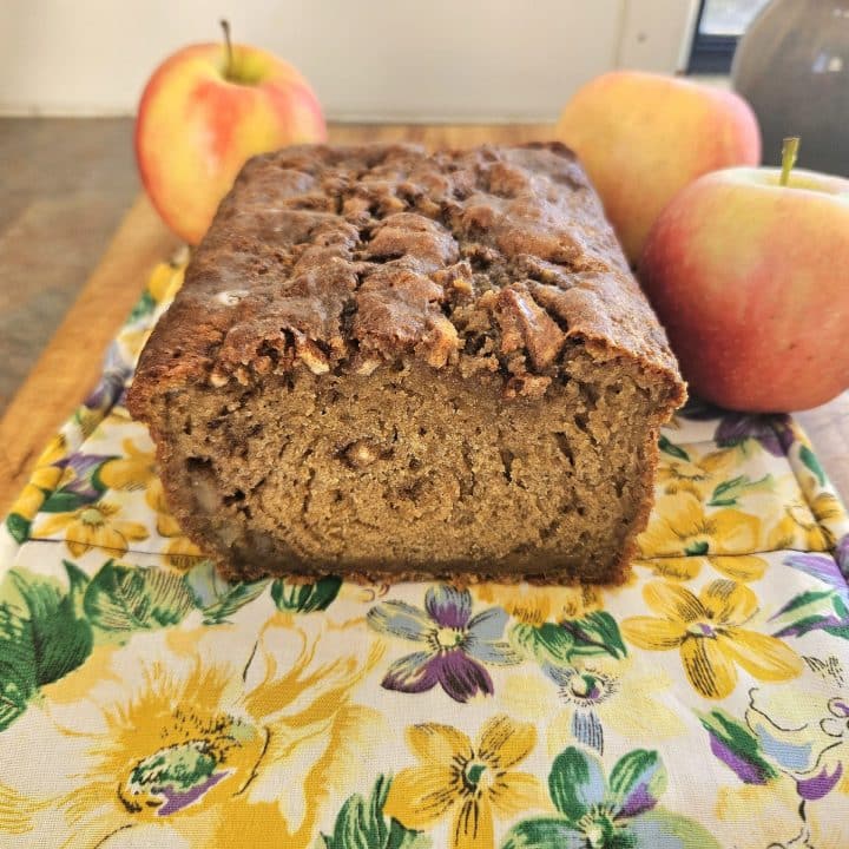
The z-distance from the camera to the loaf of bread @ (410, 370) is 27.6 centimeters.
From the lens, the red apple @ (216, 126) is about 39.7 centimeters away.
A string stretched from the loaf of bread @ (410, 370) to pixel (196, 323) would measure 5.1 centimeters.
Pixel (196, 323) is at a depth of 28.0 centimeters.
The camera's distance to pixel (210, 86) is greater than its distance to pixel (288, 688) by 11.6 centimeters.
